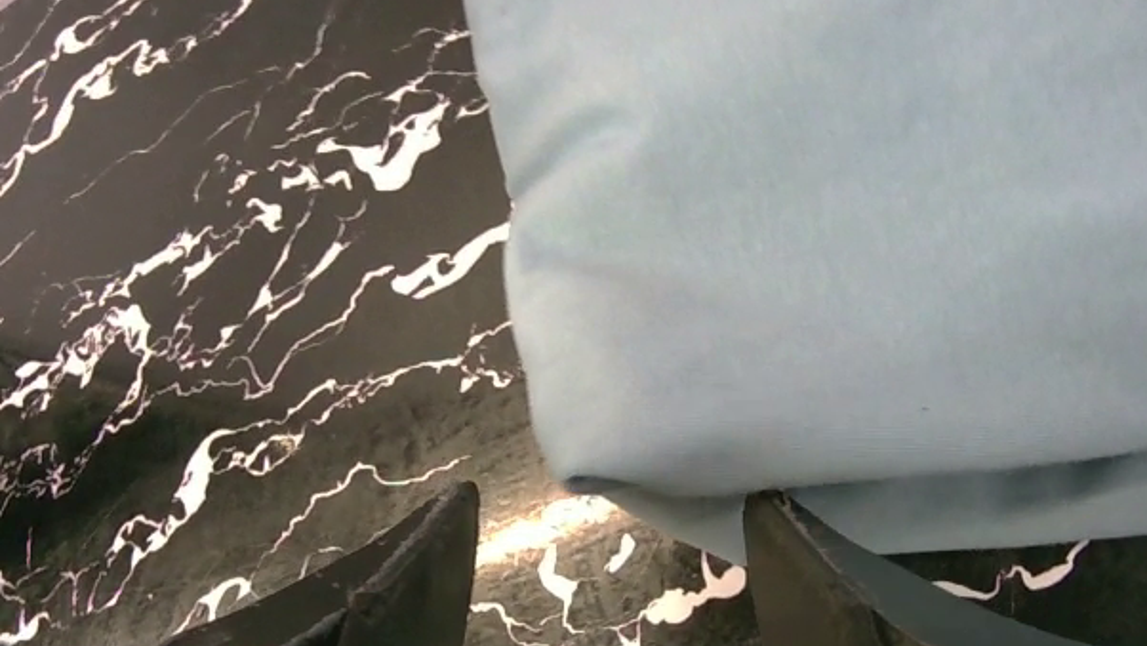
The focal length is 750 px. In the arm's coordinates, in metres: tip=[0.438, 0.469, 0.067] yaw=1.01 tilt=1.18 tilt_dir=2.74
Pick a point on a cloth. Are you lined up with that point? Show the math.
Cloth: at (865, 235)
Spot straight below the gripper: (608, 501)
Offset right in the image ≈ 0.055 m
Offset up in the image ≈ 0.048 m
Image right, in the arm's axes = (cos(yaw), sin(yaw)) = (cos(1.01), sin(1.01)) = (0.532, 0.847)
Image up, in the arm's axes = (-sin(yaw), cos(yaw)) = (-0.847, 0.532)
Move = offset right · image right + offset up · image up = 0.055 · (0.532, 0.847) + 0.048 · (-0.847, 0.532) = (-0.011, 0.072) m
Goal = tip + move = (0.438, 0.469) + (-0.011, 0.072) = (0.427, 0.541) m
Length of the move = √((-0.011)² + 0.072²) = 0.073 m
Lined up (within 0.02 m)? 0.073 ≥ 0.02, so no
